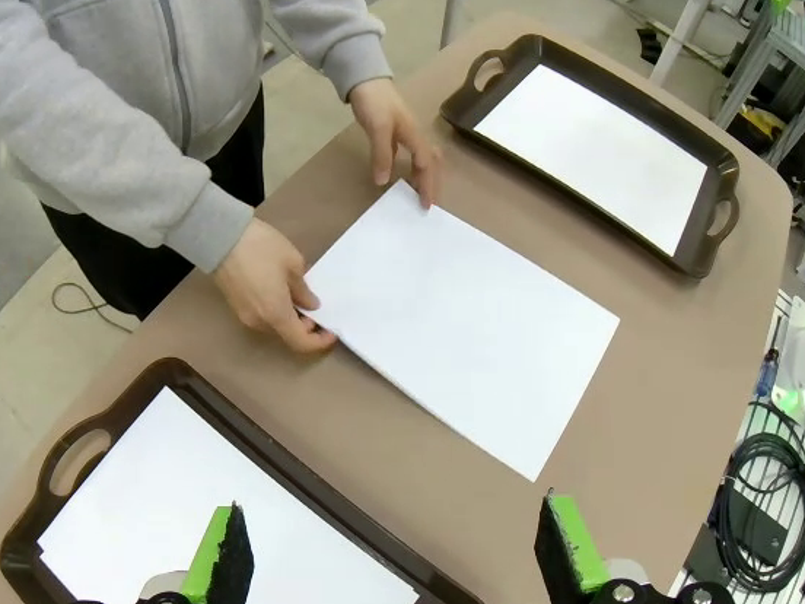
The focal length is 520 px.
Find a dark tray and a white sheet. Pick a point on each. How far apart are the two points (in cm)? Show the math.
Dark tray: pixel (470, 104), depth ≈ 63.8 cm
White sheet: pixel (465, 324), depth ≈ 53.4 cm
Gap across the image ≈ 31.1 cm
Depth gap = 63.8 - 53.4 = 10.4 cm
Total distance = sqrt(gap across the image^2 + depth gap^2) = sqrt(31.1^2 + 10.4^2) = 32.8 cm
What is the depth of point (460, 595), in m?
0.426
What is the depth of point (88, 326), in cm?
149.6
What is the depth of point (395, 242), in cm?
56.4
